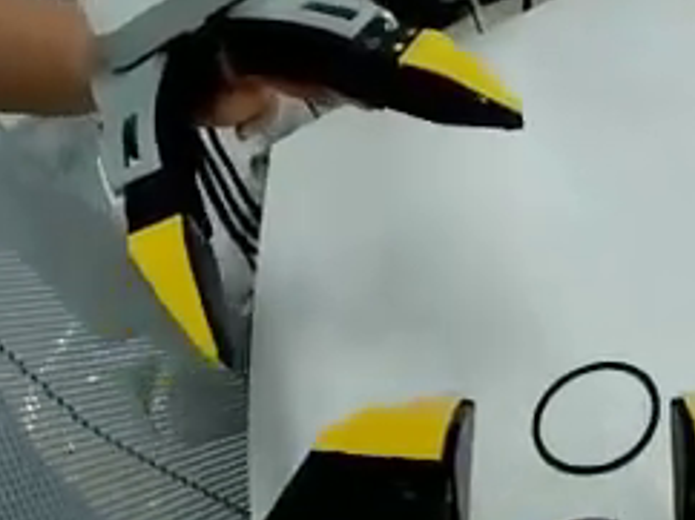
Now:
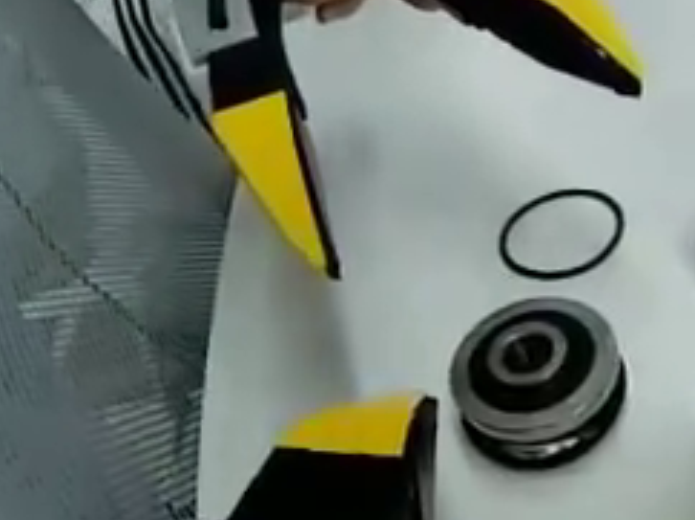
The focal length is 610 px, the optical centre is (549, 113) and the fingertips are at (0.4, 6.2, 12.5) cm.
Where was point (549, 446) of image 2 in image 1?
out of view
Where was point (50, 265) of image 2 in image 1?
[86, 442]
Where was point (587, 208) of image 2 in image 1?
[619, 382]
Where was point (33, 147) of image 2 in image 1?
[43, 324]
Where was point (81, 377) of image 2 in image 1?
out of view
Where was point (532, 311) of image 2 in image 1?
out of view
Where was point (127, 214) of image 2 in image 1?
[155, 376]
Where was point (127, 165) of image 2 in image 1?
[144, 320]
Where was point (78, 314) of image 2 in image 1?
[127, 488]
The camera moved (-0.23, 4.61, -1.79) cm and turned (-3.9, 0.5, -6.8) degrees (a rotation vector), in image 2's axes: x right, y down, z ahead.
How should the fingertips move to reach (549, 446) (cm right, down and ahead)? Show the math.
Same point in image 1: out of view, so can't triangulate
Depth by eye ≈ 12.4 cm
Right of the camera ≈ 0.0 cm
Down from the camera ≈ 7.5 cm
From the fingertips = (right, down, depth) − fingertips = (0.0, 7.5, 12.4) − (0.4, 6.2, 12.5) = (-0.4, 1.3, -0.1) cm
If I closed now, would that point be between the fingertips? maybe
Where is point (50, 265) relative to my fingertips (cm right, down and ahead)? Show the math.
Same point in image 1: (86, 442)
Lens distortion: too large to triangulate
Depth by eye ≈ 16.5 cm
Right of the camera ≈ -18.6 cm
Down from the camera ≈ 5.7 cm
From the fingertips = (right, down, depth) − fingertips = (-18.6, 5.7, 16.5) − (0.4, 6.2, 12.5) = (-19.0, -0.5, 4.0) cm
If I closed now, would that point be between the fingertips? no
